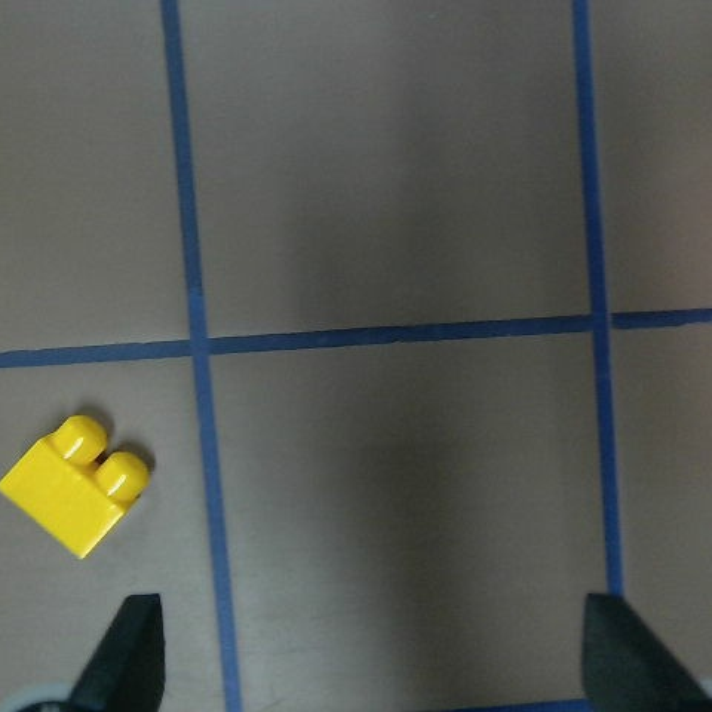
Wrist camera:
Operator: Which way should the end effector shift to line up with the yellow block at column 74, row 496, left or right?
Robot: left
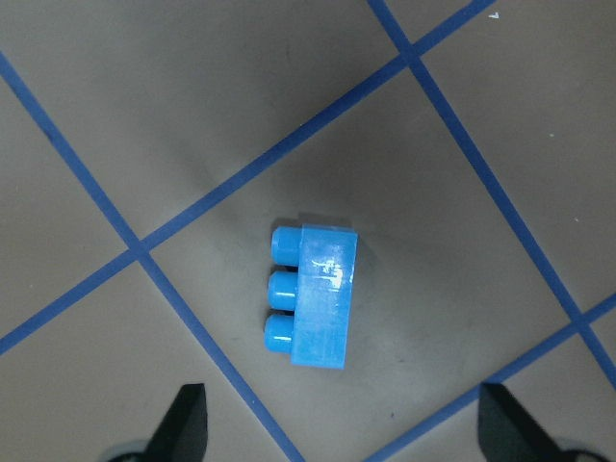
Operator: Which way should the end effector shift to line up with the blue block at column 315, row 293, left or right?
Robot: left
